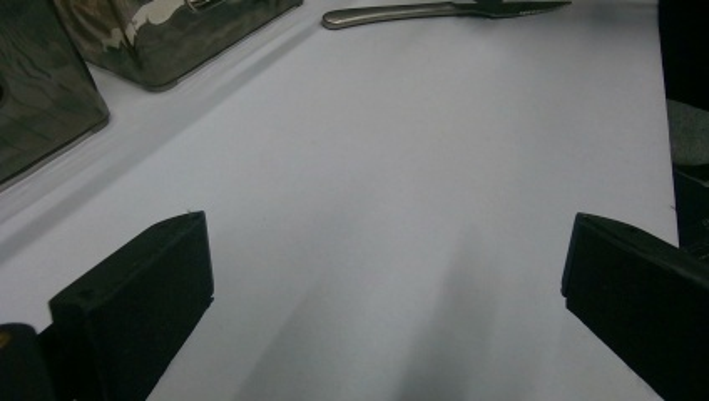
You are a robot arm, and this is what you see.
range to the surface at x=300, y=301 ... 132 mm.
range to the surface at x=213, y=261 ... 137 mm.
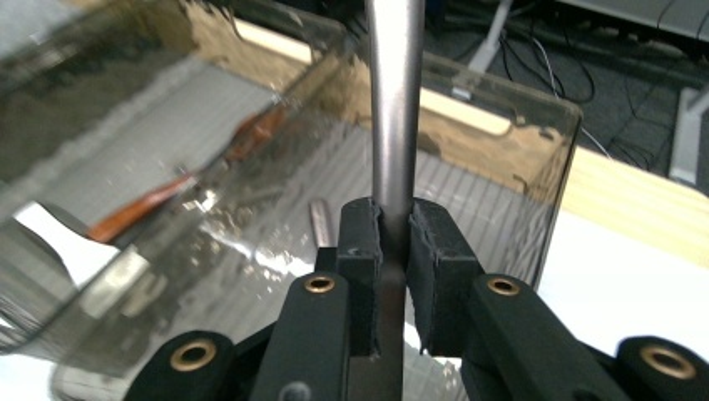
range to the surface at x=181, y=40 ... 355 mm.
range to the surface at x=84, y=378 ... 190 mm.
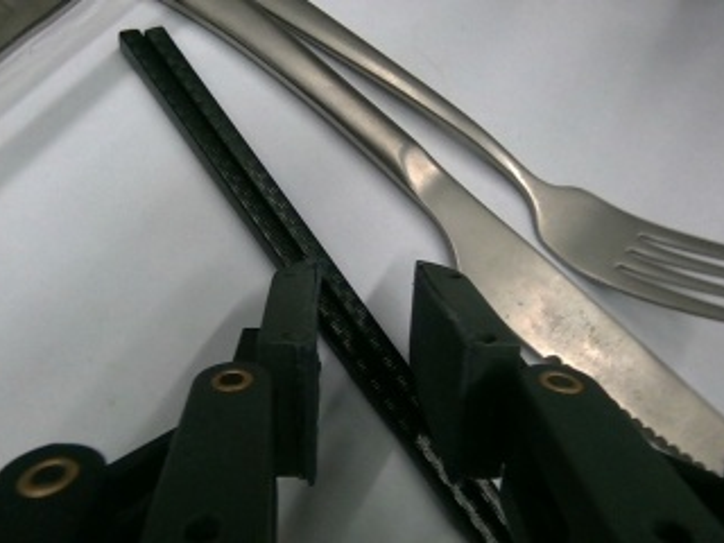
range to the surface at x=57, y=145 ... 123 mm.
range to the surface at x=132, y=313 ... 109 mm.
